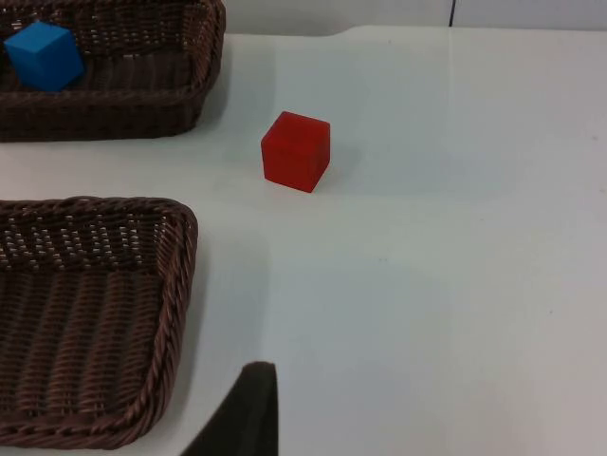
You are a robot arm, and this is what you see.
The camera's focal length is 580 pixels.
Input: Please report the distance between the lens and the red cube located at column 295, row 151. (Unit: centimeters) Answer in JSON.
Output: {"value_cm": 51.1}
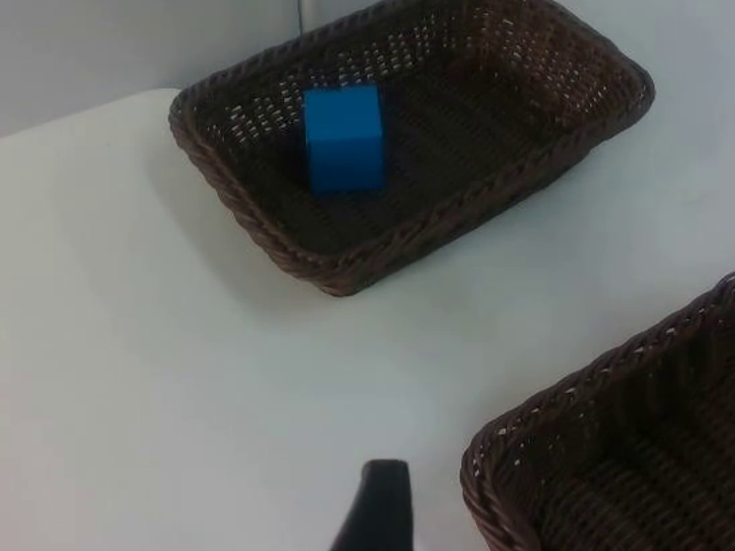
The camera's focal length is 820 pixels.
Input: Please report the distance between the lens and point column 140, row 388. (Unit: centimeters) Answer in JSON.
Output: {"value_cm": 50.2}
